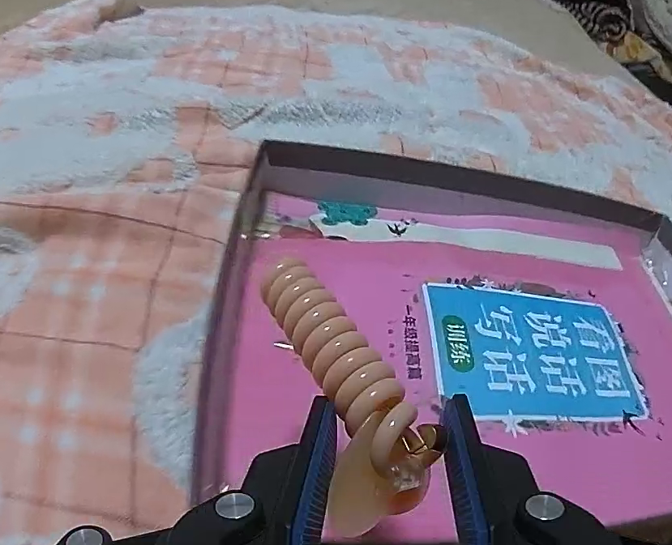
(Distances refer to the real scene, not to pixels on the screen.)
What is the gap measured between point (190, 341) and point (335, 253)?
9.8 cm

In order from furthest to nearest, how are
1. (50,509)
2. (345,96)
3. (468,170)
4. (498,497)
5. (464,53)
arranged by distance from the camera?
(464,53), (345,96), (468,170), (50,509), (498,497)

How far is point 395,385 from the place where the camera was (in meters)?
0.125

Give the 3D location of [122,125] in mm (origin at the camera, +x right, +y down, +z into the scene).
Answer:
(-165, -113, 347)

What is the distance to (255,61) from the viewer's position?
0.477m

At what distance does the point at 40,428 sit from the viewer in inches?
6.97

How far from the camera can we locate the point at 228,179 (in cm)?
31.4

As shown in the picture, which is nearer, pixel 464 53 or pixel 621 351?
pixel 621 351

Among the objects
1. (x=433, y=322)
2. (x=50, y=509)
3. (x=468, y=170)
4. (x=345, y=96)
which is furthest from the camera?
(x=345, y=96)

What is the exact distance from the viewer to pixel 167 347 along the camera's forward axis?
218 millimetres

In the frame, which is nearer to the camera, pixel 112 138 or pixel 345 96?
pixel 112 138

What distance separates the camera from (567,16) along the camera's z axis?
51.77 inches

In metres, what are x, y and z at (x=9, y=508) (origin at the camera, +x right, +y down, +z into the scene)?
(-0.130, 0.089, 0.147)

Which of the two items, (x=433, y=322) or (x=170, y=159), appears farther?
(x=170, y=159)

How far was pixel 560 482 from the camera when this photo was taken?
0.634 feet

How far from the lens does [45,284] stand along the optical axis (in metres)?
0.228

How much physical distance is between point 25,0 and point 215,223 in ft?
2.576

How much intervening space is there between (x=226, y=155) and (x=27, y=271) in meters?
0.157

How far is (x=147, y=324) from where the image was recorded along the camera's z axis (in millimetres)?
224

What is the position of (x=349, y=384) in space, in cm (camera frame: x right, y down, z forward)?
(0.3, 2.9, 12.7)

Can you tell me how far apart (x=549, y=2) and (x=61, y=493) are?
1.735m

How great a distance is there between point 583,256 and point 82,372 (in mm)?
319

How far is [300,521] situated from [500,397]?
0.559ft
